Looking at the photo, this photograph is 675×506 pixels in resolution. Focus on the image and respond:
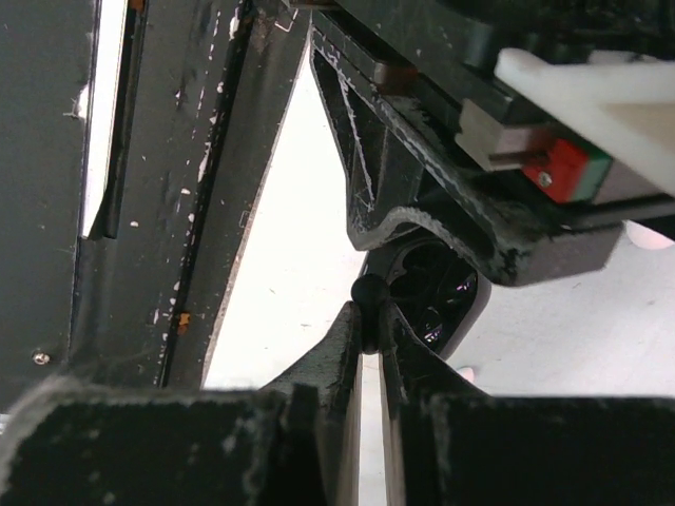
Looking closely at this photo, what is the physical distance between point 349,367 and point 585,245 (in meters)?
0.052

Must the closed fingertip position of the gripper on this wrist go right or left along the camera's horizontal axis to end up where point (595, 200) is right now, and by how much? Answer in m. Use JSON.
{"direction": "right", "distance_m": 0.024}

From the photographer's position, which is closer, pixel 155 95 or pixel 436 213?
pixel 436 213

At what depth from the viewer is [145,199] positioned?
0.886 ft

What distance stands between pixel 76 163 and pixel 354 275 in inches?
6.91

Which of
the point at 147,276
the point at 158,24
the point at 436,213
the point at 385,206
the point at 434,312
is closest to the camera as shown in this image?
the point at 436,213

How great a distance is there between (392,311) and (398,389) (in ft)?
0.168

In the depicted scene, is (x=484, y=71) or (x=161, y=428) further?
(x=484, y=71)

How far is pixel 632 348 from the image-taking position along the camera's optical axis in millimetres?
380

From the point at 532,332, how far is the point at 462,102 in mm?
339

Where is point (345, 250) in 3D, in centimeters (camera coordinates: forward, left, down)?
(30.1, -0.6, -0.2)

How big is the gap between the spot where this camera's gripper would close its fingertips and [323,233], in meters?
0.149

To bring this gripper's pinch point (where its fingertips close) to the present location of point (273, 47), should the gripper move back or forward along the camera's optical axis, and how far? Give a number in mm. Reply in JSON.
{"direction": "forward", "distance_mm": 83}

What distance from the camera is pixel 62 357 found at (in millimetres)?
327

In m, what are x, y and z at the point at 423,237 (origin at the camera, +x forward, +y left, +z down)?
(0.155, -0.030, -0.005)

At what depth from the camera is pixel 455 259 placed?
160mm

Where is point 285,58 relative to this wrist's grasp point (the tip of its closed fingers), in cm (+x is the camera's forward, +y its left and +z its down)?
(8.6, 3.7, -11.8)

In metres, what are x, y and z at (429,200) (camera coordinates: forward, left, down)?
(0.090, -0.019, -0.010)

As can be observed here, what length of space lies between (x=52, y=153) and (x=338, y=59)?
20.5 centimetres

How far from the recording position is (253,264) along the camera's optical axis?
0.303 m

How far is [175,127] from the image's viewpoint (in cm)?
24.8

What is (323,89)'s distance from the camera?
0.143 m

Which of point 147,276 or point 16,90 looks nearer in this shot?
point 16,90

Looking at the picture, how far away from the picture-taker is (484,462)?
0.100 feet

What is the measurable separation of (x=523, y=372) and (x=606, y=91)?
15.05 inches

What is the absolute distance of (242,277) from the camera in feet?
1.011

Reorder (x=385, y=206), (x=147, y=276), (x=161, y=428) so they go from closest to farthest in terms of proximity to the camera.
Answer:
1. (x=161, y=428)
2. (x=385, y=206)
3. (x=147, y=276)
